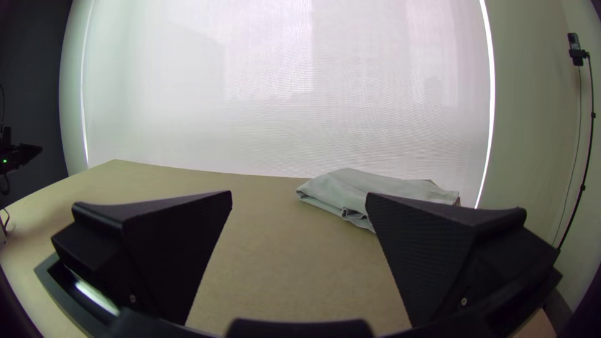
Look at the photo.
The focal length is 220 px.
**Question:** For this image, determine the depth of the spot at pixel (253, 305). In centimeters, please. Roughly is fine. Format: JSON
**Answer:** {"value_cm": 18}

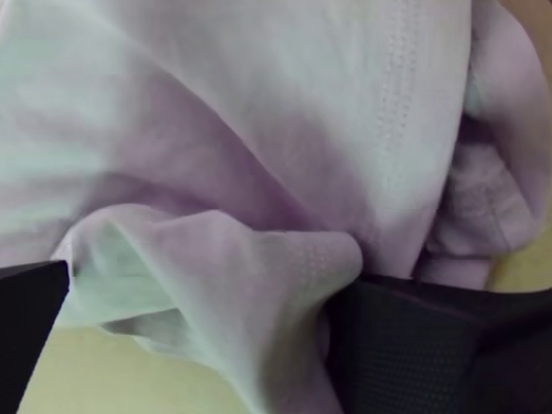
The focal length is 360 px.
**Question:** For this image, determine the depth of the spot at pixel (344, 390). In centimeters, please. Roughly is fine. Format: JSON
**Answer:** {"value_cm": 8}

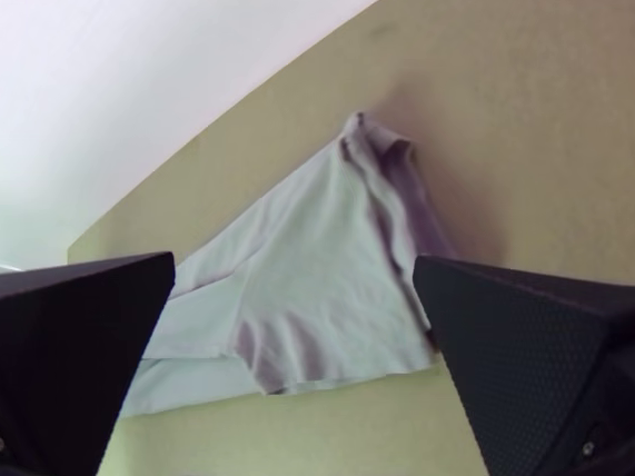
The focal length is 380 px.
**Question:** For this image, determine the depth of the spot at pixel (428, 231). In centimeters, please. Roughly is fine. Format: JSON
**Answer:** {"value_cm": 27}

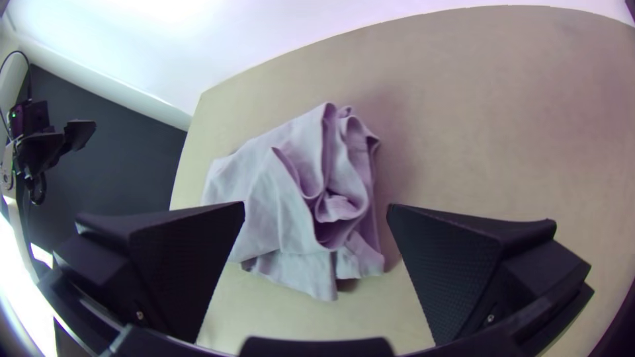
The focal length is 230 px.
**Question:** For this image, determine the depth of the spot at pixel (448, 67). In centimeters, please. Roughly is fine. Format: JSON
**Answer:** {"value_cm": 20}

